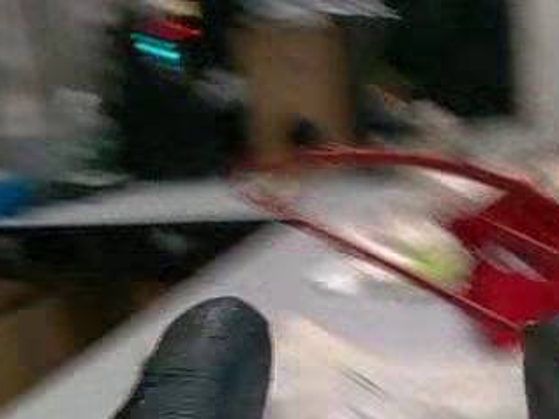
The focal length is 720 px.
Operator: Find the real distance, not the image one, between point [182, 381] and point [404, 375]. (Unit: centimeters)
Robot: 47.9 cm
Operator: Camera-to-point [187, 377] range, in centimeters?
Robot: 7.4 cm
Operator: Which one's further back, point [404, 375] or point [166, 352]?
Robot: point [404, 375]
